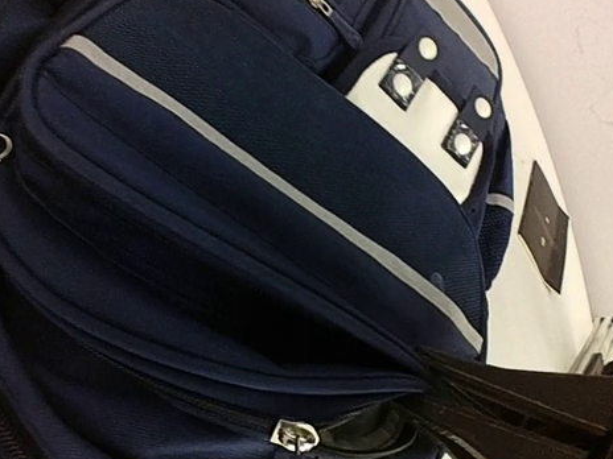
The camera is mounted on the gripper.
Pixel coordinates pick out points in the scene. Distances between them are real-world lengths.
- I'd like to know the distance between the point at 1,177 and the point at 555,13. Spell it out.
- seventy-six centimetres
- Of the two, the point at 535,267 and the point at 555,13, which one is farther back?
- the point at 555,13
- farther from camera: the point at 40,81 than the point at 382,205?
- nope
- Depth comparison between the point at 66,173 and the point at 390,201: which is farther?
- the point at 390,201
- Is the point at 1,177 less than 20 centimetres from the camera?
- yep
